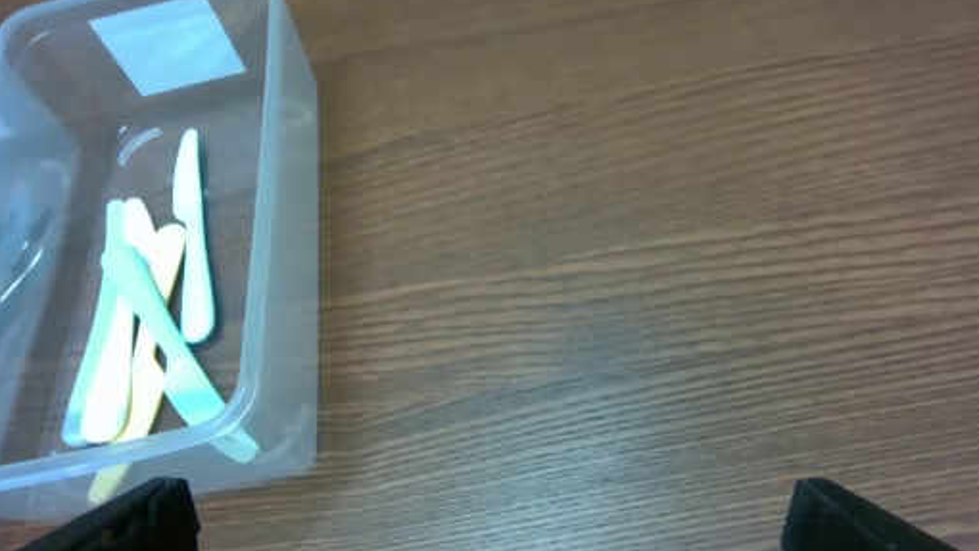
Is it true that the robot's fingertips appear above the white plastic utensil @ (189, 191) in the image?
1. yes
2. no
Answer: 2.
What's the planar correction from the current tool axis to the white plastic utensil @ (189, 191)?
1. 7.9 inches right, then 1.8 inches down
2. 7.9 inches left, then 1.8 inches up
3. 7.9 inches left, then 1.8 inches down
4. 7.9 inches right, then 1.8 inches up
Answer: 3.
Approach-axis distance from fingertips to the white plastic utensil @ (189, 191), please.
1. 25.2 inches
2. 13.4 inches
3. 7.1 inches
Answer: 2.
